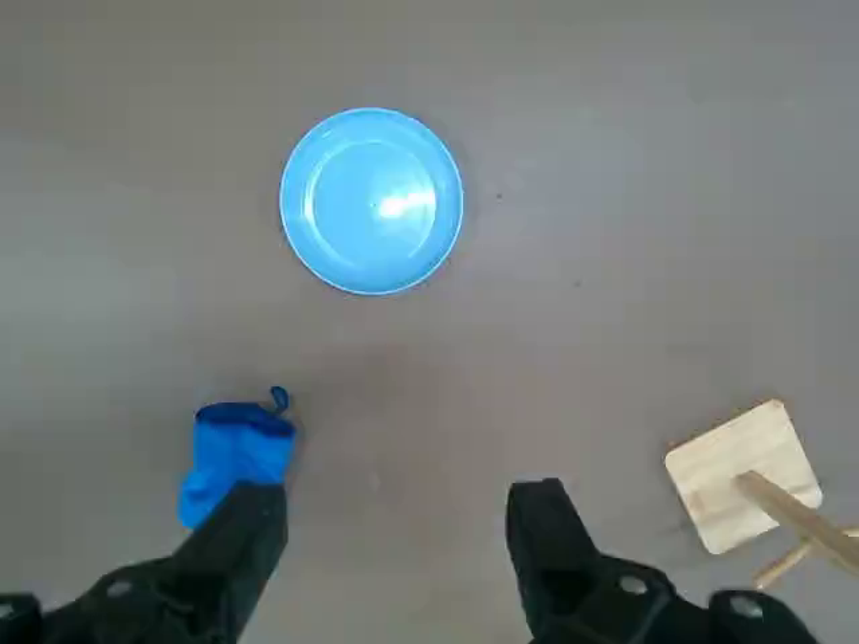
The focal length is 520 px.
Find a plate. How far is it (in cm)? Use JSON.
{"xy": [372, 203], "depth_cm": 57.5}
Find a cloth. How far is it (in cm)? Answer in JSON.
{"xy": [234, 450], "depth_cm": 59.0}
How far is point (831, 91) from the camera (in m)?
0.572
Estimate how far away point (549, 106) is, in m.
0.569
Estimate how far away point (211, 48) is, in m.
0.550
